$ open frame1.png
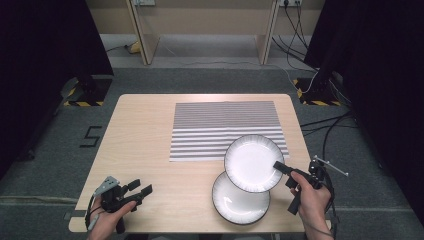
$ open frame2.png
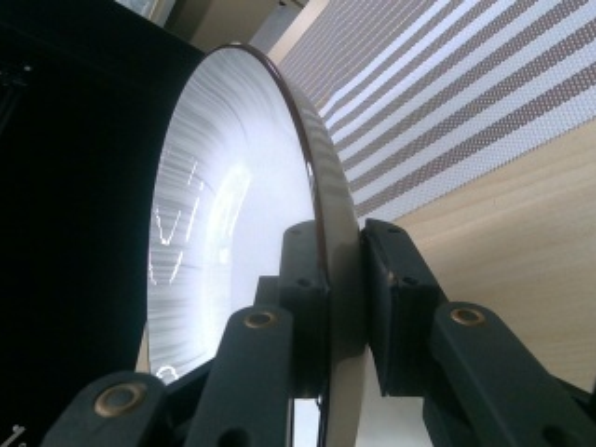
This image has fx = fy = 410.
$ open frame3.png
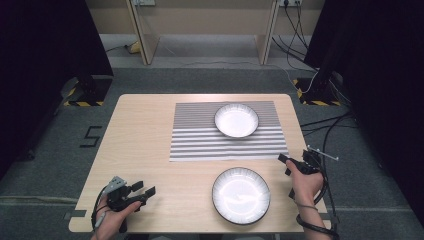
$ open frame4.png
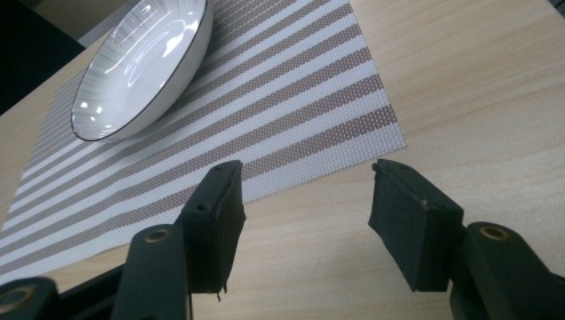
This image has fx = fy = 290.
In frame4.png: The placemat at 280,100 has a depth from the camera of 19.4 cm.
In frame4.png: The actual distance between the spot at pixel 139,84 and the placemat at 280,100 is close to 19.2 cm.
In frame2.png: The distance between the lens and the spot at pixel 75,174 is 150.1 cm.
